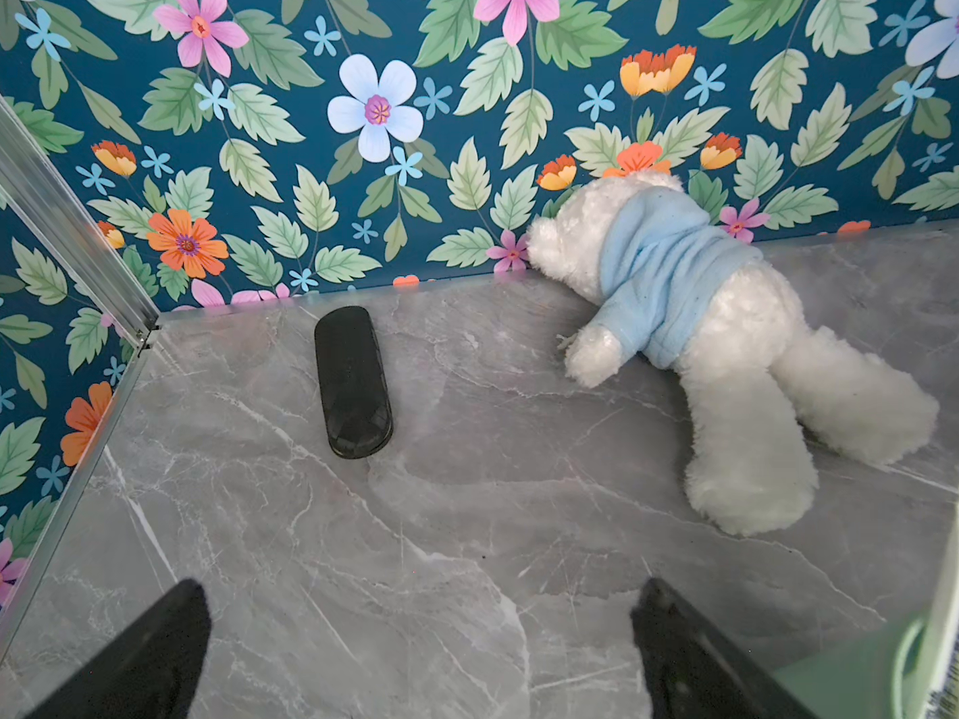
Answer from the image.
Input: Does aligning the hand with the plush bear at pixel 690,298 involve moving right?
Output: yes
Input: What is the remaining forward travel for the fingers to reach the plush bear at pixel 690,298?
Output: around 25.1 cm
Input: Report the distance the light-blue sweater at pixel 668,259 lies ahead of the fingertips along the gripper's heading.
Output: around 27.9 cm
Input: distance left right from fingers to the light-blue sweater at pixel 668,259?
Output: right by 18.6 cm
